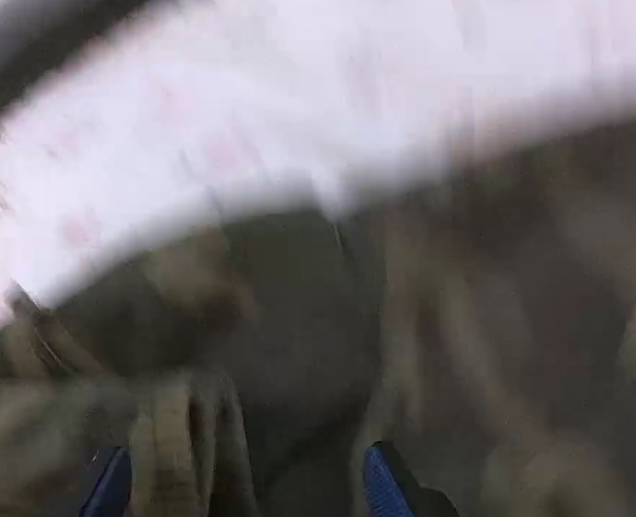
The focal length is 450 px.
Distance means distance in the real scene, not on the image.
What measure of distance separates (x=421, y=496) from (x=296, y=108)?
0.178m

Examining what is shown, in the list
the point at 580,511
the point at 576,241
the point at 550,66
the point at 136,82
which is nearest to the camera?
the point at 580,511

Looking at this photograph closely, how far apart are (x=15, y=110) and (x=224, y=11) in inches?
8.29

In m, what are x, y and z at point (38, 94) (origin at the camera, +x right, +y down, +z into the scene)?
(-0.229, -0.154, 0.314)

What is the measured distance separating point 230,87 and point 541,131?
159mm

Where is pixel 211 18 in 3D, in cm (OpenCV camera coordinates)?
(-6.3, -16.3, 26.3)

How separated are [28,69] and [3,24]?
67mm

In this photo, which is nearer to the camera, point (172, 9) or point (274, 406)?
point (274, 406)

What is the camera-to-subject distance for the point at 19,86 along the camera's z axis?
30.0 cm

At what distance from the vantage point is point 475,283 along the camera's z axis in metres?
0.149

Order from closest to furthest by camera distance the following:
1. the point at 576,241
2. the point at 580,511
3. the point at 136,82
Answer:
the point at 580,511, the point at 576,241, the point at 136,82

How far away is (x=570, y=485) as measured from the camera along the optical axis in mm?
116

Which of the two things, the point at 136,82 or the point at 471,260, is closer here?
the point at 471,260

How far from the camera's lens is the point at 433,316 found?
5.88 inches

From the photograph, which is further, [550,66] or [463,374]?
[550,66]

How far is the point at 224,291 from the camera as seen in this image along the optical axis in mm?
160

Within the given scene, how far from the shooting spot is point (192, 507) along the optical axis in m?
0.107

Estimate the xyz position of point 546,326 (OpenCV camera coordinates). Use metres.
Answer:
(0.079, 0.019, 0.137)

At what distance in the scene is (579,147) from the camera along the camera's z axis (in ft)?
0.502

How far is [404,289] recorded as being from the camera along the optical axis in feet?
0.512

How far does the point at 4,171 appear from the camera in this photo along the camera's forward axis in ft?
0.964

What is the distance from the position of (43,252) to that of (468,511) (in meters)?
0.265

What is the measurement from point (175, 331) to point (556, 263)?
0.140 metres
